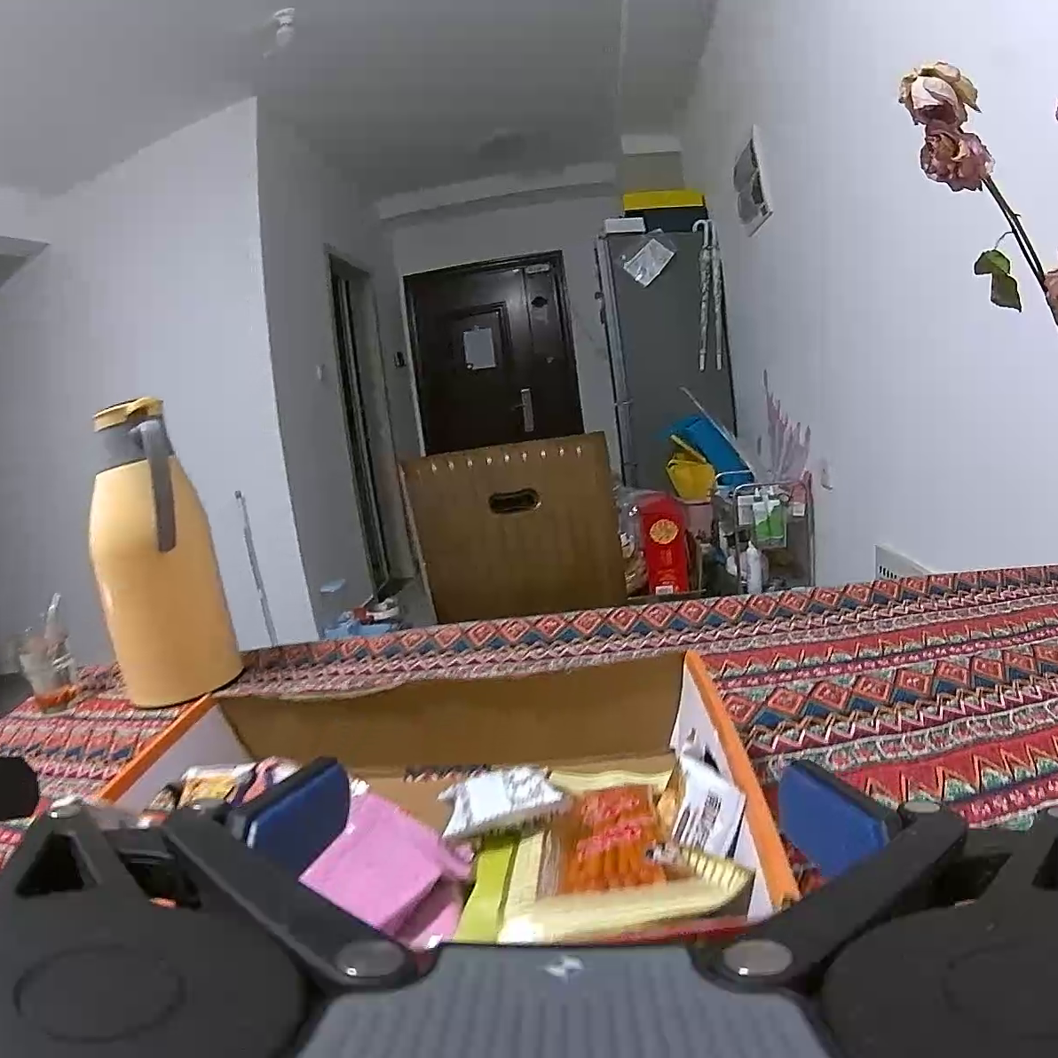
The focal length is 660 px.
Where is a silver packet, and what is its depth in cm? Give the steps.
Pixel: (503, 788)
Edges: (451, 812), (557, 786)
Size in pixels = √((557 − 451)² + (812 − 786)²) = 109 px
Real size ≈ 5.1 cm
Distance from the camera = focal length × real size / size in pixels = 660 × 5.1 / 109 = 30.9 cm
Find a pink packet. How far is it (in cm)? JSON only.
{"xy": [377, 861], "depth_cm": 25.7}
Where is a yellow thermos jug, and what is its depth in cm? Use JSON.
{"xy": [156, 562], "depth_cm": 55.8}
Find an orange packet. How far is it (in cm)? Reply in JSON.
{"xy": [608, 839], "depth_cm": 26.7}
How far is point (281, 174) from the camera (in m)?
2.483
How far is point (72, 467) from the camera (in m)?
2.631
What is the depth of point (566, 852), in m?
0.272
